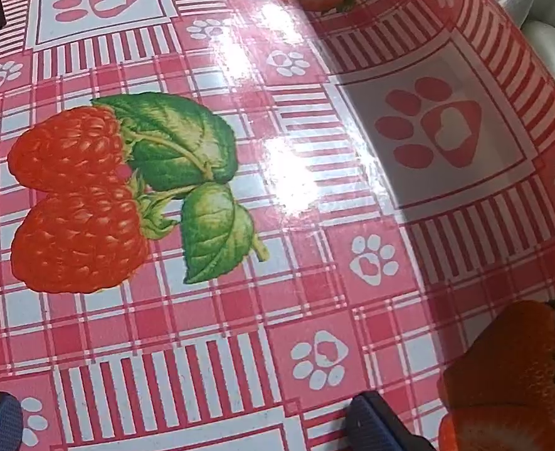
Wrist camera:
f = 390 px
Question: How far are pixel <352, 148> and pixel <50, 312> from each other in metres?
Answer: 0.127

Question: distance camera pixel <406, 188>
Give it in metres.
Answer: 0.149

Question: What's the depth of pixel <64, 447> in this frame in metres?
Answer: 0.088

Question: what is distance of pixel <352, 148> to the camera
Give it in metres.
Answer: 0.153

